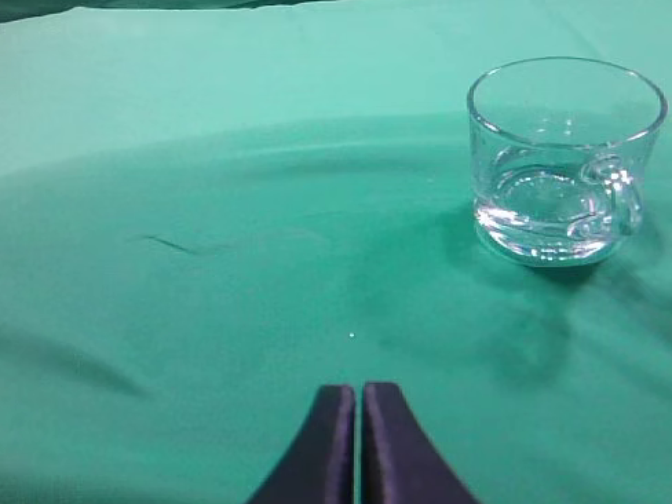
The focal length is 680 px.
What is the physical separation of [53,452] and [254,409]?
8.0 centimetres

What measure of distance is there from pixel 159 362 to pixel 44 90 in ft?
1.04

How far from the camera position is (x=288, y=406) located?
0.28m

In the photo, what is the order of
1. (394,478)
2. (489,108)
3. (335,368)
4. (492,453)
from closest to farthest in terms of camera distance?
(394,478) < (492,453) < (335,368) < (489,108)

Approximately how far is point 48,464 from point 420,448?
221mm

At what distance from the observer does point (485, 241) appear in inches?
13.89

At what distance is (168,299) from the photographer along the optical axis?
0.34 meters

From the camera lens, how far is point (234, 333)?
0.32 m

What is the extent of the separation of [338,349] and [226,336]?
0.175 ft

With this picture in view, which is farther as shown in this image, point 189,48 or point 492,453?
point 189,48

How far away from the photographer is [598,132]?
1.124 ft

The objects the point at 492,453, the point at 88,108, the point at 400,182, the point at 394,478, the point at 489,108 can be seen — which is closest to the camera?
the point at 394,478

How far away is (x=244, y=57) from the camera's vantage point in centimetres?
55.2

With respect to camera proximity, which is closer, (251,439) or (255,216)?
(251,439)

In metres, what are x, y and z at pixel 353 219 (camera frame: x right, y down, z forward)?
(0.010, -0.018, 0.377)

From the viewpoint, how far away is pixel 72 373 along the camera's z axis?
0.30 metres

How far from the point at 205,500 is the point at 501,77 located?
0.24m

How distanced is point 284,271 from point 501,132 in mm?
127

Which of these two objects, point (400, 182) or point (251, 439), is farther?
point (400, 182)

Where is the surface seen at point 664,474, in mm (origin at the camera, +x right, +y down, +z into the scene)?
(118, 80, 243)

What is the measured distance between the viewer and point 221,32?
0.60m

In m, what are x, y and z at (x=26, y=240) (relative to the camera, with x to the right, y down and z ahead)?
(-0.171, -0.006, 0.380)

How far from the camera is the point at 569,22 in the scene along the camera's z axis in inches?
21.91
